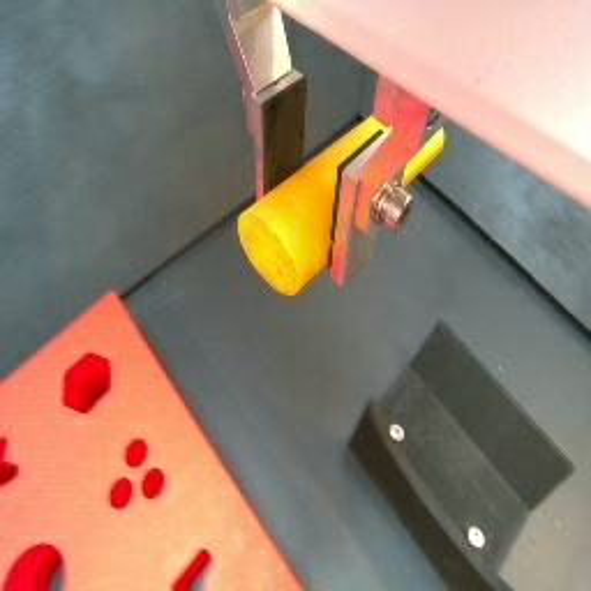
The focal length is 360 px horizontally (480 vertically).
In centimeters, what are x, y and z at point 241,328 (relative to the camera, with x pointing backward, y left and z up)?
(-33.5, 4.4, -2.1)

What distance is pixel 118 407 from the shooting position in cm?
25.3

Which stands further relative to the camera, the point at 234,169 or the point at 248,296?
the point at 234,169

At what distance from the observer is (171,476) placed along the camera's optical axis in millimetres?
235

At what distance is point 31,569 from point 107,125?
0.26m

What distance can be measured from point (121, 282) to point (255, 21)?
0.856 ft

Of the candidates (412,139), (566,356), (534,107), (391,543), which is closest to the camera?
(534,107)

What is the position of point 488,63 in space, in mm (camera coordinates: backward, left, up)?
(-64, -36, 32)

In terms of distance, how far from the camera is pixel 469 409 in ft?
0.96

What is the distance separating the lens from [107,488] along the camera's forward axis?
23.1cm

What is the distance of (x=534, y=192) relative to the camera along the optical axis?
0.35 metres

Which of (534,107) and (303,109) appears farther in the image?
(303,109)

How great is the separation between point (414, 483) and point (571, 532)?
0.489 ft

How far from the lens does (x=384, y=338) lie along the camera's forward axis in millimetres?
335

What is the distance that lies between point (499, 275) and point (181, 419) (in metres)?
0.32

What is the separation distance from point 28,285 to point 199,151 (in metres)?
0.17

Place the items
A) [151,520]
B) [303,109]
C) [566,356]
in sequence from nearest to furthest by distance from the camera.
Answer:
[303,109] → [151,520] → [566,356]

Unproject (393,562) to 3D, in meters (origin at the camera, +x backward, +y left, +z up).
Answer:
(-0.263, -0.077, -0.146)

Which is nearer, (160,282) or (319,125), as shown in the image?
(160,282)

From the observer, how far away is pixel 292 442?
29.6cm

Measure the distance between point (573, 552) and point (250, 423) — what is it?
0.837 ft

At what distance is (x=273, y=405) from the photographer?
0.31 m

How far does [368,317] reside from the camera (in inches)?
13.53
